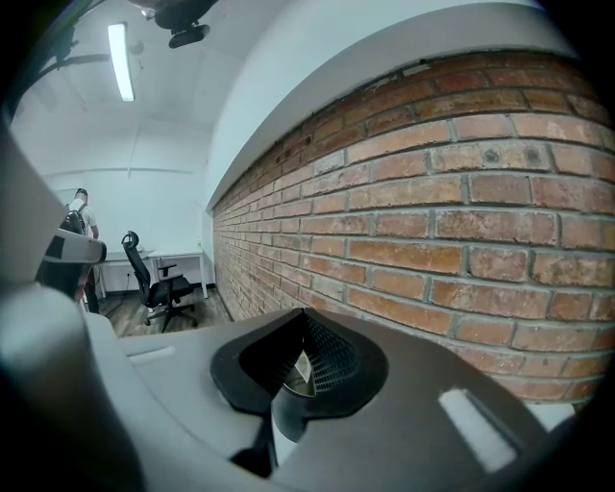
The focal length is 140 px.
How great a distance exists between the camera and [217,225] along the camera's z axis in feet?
5.835

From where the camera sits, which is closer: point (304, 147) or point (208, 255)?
point (304, 147)

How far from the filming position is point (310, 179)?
0.422m

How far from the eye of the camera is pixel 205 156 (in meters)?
2.112

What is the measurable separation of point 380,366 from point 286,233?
1.642ft

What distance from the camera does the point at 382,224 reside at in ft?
0.885

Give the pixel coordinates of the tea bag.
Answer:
(301,369)

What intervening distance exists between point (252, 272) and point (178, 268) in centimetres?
206.1

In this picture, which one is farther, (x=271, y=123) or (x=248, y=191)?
(x=248, y=191)

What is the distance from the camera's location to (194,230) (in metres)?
2.108

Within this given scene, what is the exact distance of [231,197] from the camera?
1.170 m

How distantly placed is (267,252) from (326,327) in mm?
601

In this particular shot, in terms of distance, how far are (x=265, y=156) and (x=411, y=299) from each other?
0.798 m

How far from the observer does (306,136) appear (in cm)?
42.8

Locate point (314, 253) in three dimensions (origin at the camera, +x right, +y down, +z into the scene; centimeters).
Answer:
(2.4, 3.5, 41.9)

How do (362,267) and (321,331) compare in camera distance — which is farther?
(362,267)

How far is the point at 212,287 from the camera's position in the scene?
228.2cm

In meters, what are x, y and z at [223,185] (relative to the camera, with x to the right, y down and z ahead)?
(-0.657, -0.439, 1.011)
